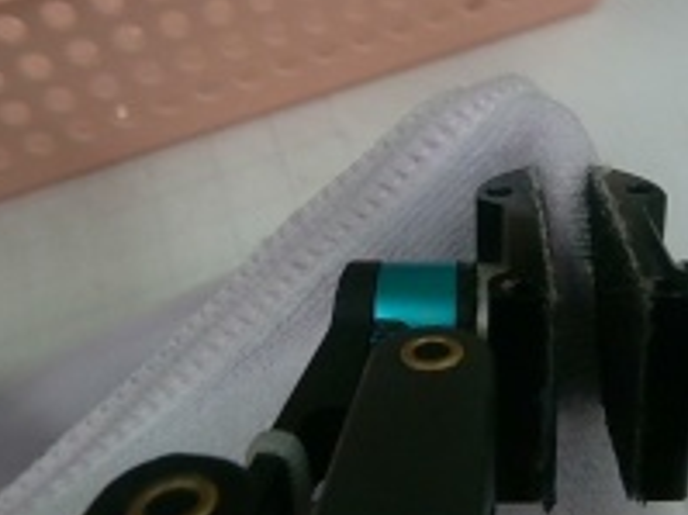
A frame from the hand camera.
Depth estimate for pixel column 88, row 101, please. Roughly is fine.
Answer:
The depth is 0.27 m.
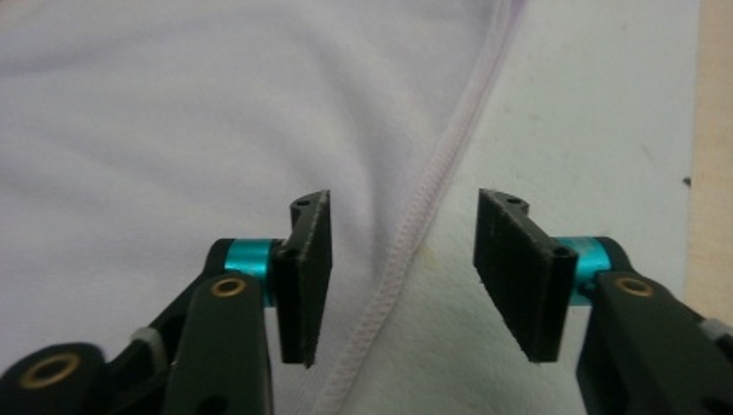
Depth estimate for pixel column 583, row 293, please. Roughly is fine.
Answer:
The depth is 0.07 m.
